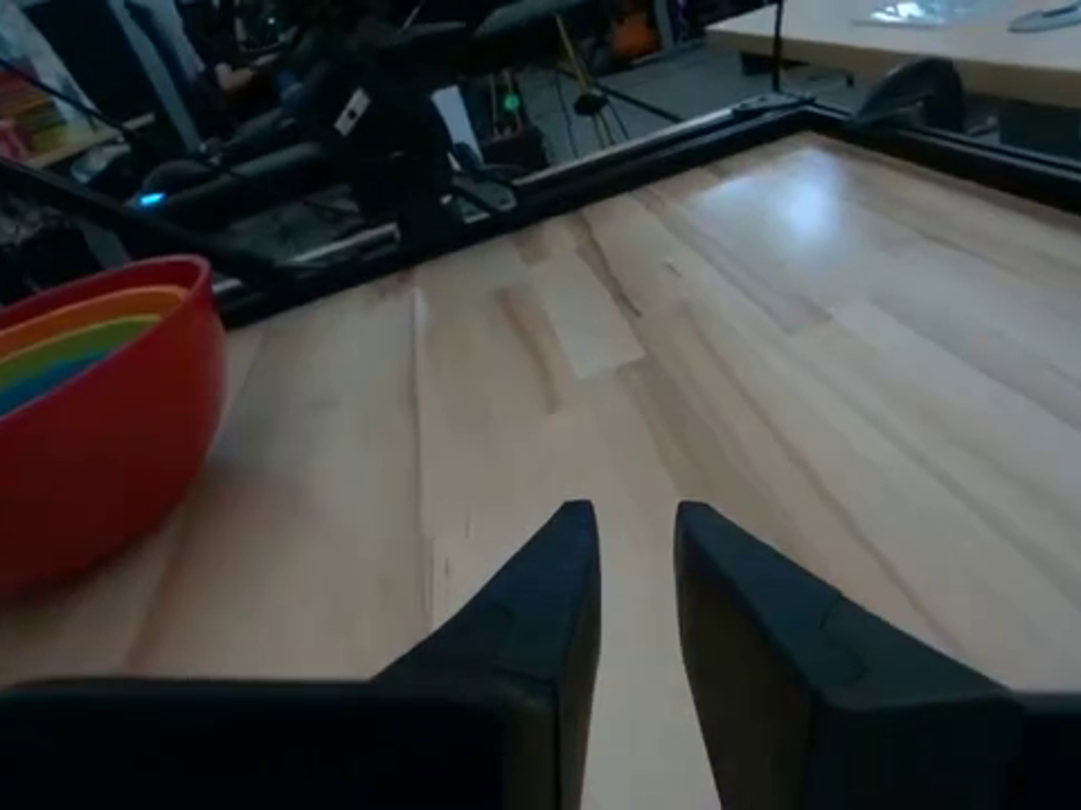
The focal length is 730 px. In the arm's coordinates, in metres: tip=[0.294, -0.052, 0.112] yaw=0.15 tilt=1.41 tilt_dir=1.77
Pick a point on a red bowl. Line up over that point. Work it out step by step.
Red bowl: pixel (7, 509)
Where the gripper would land: below the image
Gap right in the image: about -0.274 m
Gap up in the image: about 0.166 m
Image right, in the arm's axes = (cos(yaw), sin(yaw)) = (cos(0.15), sin(0.15)) = (0.989, 0.149)
Image up, in the arm's axes = (-sin(yaw), cos(yaw)) = (-0.149, 0.989)
Move = gap right * image right + gap up * image up = -0.274 * (0.989, 0.149) + 0.166 * (-0.149, 0.989) = (-0.296, 0.123) m
New position = tip + move = (0.294, -0.052) + (-0.296, 0.123) = (-0.002, 0.071) m
Distance to move = sqrt((-0.296)^2 + 0.123^2) = 0.321 m
Lined up already (within 0.02 m)? 0.321 >= 0.02, so no
